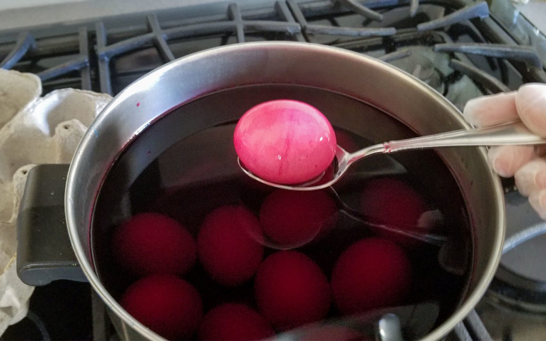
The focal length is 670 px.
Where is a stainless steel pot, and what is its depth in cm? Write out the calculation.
Location: (281, 71)
Opposite edges: (88, 130), (484, 153)
Span in the image = √((484 - 88)² + (153 - 130)²) = 397 px
Physical span ≈ 24.3 cm
Depth = focal length × physical span / span in the image = 670 × 24.3 / 397 = 41.0 cm
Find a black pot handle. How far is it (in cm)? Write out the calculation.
Location: (45, 229)
Opposite edges: (43, 164), (46, 283)
Span in the image = √((46 - 43)² + (283 - 164)²) = 119 px
Physical span ≈ 6.0 cm
Depth = focal length × physical span / span in the image = 670 × 6.0 / 119 = 33.8 cm
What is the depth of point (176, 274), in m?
0.377
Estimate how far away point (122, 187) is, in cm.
40.9
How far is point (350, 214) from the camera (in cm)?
40.9
